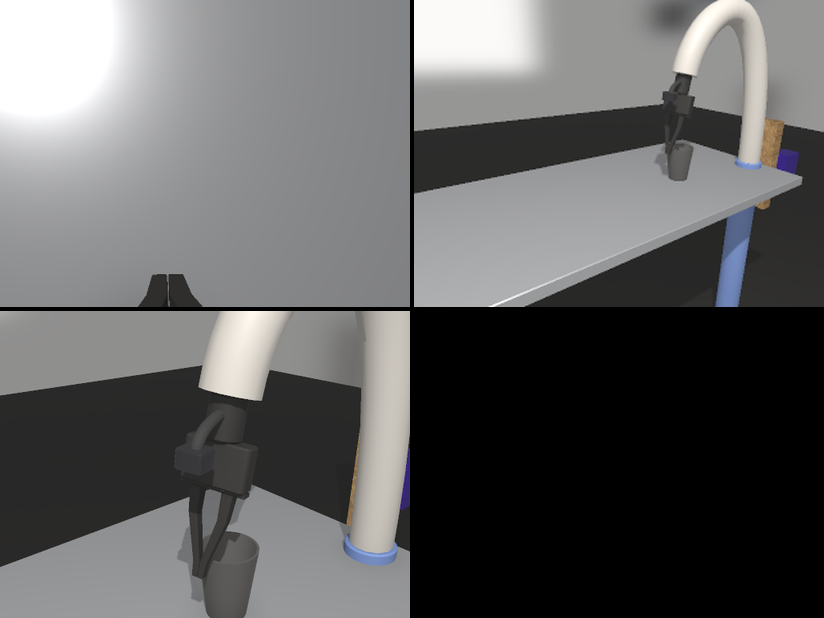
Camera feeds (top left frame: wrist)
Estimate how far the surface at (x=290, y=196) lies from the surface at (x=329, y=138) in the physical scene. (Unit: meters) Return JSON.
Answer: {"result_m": 0.058}
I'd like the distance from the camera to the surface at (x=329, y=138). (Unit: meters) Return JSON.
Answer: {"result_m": 0.293}
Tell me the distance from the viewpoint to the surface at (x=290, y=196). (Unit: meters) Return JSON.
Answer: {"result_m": 0.279}
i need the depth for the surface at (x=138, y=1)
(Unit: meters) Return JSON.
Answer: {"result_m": 0.277}
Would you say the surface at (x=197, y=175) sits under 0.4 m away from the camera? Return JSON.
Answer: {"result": true}
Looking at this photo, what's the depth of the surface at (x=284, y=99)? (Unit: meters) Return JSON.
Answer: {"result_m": 0.290}
